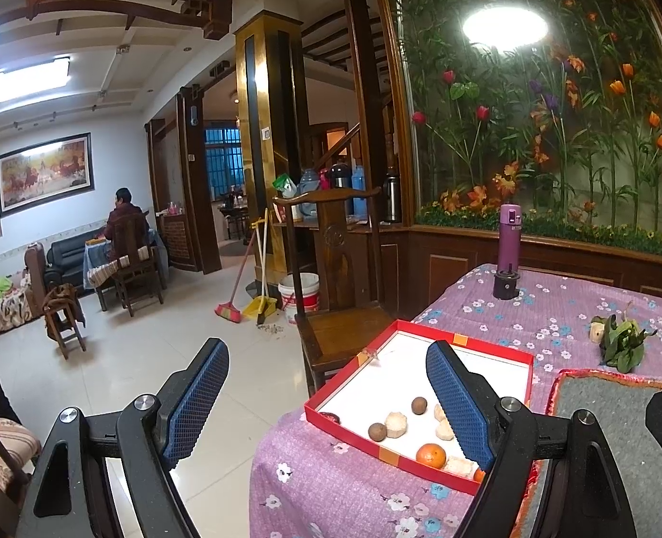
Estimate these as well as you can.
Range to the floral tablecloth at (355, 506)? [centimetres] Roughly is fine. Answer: 23
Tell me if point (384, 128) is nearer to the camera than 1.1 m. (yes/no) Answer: no
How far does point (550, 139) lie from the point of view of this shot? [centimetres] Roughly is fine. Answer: 108
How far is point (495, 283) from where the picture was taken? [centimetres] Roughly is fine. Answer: 66
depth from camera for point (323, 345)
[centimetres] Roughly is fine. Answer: 106
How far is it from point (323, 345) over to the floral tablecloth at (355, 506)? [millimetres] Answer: 835
